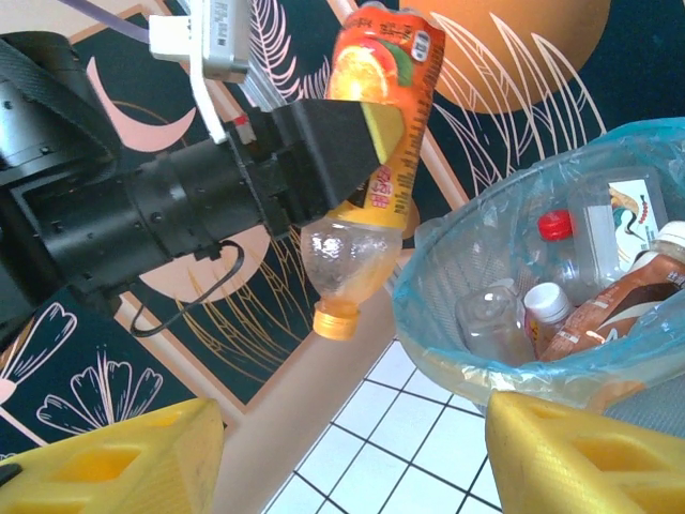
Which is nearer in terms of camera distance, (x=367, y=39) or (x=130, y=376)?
(x=367, y=39)

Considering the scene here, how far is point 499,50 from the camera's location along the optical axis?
0.47m

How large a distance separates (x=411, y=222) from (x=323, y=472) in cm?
45.3

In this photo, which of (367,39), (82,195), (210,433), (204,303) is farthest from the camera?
(204,303)

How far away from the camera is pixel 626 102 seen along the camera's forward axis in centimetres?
42.7

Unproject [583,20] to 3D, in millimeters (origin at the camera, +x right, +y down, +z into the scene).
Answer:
(233, -232, 403)

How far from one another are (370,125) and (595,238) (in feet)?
0.77

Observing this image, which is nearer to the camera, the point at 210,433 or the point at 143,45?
the point at 210,433

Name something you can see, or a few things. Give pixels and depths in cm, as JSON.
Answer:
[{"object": "bottle", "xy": [413, 105], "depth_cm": 25.0}, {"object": "blue-bagged bin", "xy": [503, 369], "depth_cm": 24.0}]

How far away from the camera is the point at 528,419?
0.07 meters

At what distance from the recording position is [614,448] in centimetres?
6.9

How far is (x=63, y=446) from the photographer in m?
0.07

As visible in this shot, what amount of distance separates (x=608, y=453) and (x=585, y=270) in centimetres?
34.1

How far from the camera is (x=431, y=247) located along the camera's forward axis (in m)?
0.42

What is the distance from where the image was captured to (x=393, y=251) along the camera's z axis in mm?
268

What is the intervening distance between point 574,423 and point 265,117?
197mm

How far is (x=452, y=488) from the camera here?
517mm

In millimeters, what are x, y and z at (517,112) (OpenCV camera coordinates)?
(213, -180, 510)
